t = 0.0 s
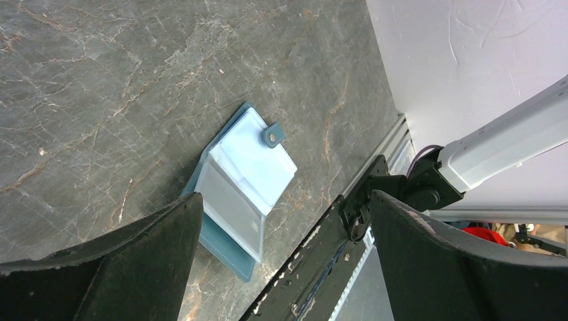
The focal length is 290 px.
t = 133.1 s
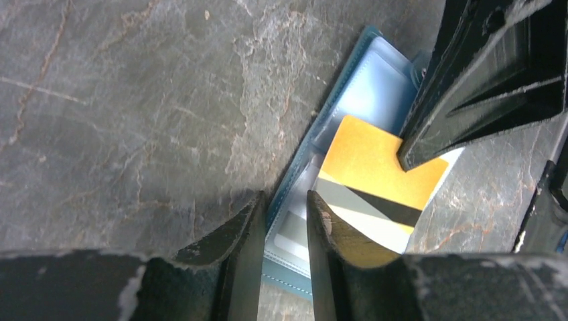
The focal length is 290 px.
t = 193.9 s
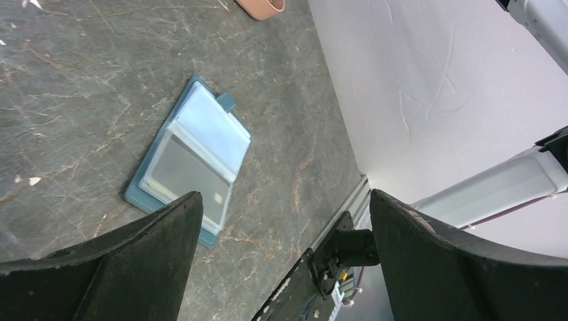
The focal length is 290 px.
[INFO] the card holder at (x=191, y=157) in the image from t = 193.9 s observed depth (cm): 28.1
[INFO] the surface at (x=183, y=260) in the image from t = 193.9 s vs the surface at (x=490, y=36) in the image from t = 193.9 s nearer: surface at (x=183, y=260) in the image from t = 193.9 s
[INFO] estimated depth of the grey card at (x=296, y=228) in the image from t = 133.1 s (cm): 15.4
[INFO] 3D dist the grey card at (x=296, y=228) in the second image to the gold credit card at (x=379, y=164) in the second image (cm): 5.8
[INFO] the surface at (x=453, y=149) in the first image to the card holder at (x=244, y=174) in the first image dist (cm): 29.3
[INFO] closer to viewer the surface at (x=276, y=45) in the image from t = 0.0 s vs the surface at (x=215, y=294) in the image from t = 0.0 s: surface at (x=215, y=294) in the image from t = 0.0 s
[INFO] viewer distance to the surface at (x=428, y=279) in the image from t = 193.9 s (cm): 8.6
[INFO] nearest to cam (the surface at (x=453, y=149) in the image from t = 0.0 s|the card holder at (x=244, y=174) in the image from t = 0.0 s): card holder at (x=244, y=174) in the image from t = 0.0 s
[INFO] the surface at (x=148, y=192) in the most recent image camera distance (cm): 23.7
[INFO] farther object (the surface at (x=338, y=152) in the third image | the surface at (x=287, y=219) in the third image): surface at (x=338, y=152) in the third image
